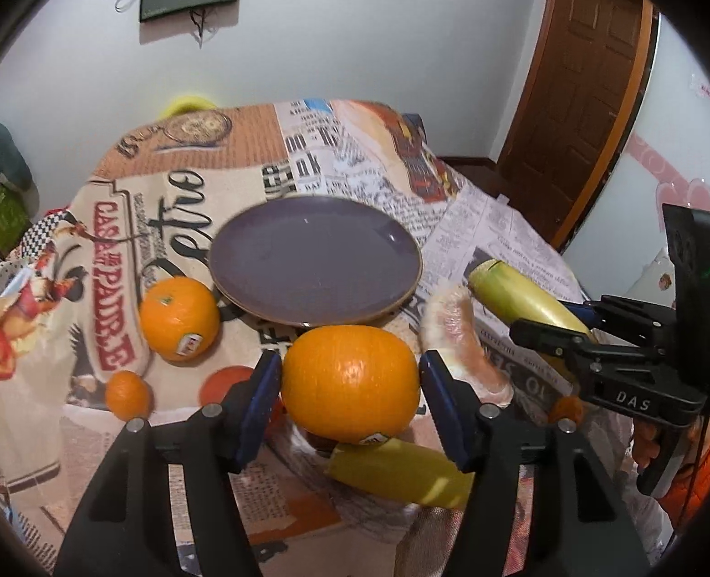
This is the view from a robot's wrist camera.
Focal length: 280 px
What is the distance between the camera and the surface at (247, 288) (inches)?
approximately 8.1 inches
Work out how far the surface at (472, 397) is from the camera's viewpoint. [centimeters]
approximately 8.3 centimeters
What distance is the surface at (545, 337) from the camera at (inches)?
approximately 5.4 inches
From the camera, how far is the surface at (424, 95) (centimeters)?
approximately 131.5 centimeters
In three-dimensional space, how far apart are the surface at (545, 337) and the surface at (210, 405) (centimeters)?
approximately 17.1 centimeters
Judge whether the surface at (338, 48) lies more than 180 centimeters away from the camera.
no
